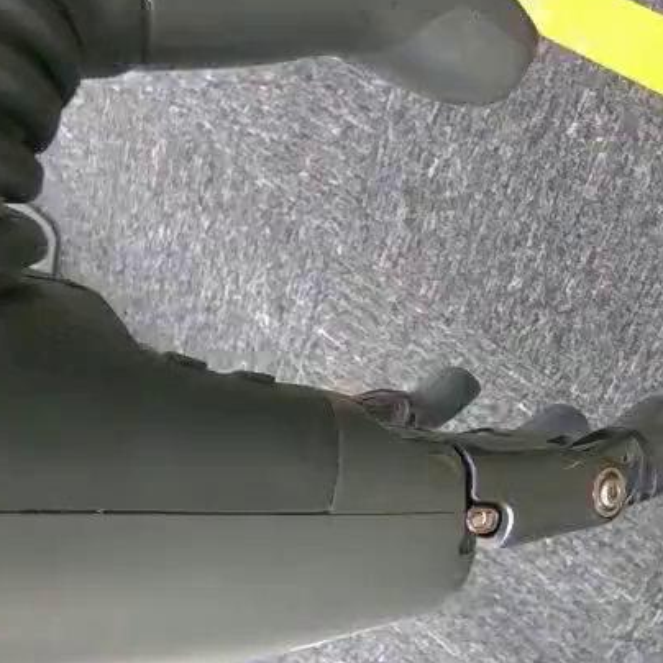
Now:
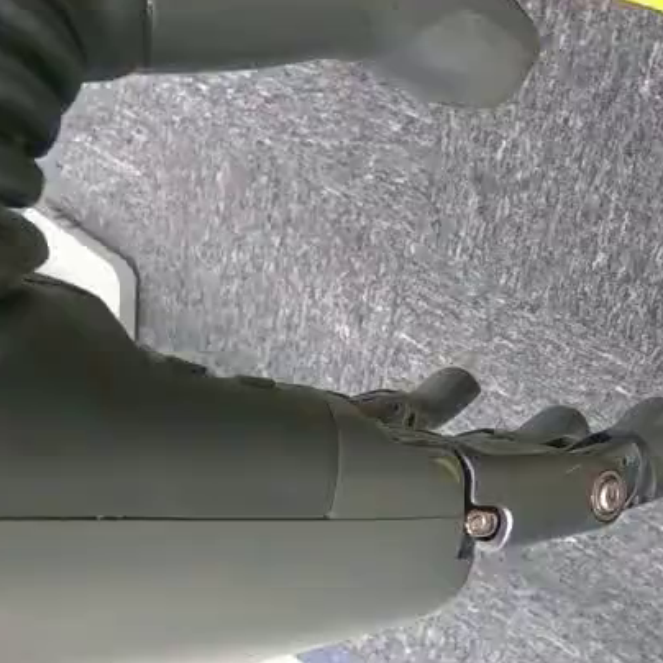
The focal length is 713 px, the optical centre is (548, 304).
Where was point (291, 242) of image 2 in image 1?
[220, 226]
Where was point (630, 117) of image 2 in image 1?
[556, 154]
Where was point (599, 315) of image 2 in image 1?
[509, 335]
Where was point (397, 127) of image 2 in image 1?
[337, 130]
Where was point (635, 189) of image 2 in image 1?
[554, 222]
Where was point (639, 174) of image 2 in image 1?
[558, 209]
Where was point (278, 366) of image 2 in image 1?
[194, 346]
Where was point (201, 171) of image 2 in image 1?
[136, 143]
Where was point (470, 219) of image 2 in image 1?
[397, 228]
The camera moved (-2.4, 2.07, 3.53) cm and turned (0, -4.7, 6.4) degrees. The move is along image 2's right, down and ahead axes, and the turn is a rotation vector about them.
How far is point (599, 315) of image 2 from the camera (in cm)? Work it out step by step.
Same point in image 1: (509, 335)
Lens distortion: small
Corrected for the turn = (509, 335) rotated by (0, 4.7, -6.4) degrees = (571, 336)
Shift in x = 571 - 599 = -28 px
Pixels from centre = 571 - 548 = 23 px
Depth = (focal length * move right - pixels from centre * move ahead) / shift = (713 * (-2.4) - 23 * 3.53) / (-28) = (-1711.2 - 81.19) / (-28) = -1792.39 / (-28) = 64.0 cm
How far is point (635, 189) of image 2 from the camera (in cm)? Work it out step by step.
Same point in image 1: (554, 222)
Lens distortion: small
Corrected for the turn = (554, 222) rotated by (0, 4.7, -6.4) degrees = (603, 218)
Shift in x = 603 - 635 = -32 px
Pixels from centre = 603 - 548 = 55 px
Depth = (focal length * move right - pixels from centre * move ahead) / shift = (713 * (-2.4) - 55 * 3.53) / (-32) = (-1711.2 - 194.15) / (-32) = -1905.35 / (-32) = 59.5 cm
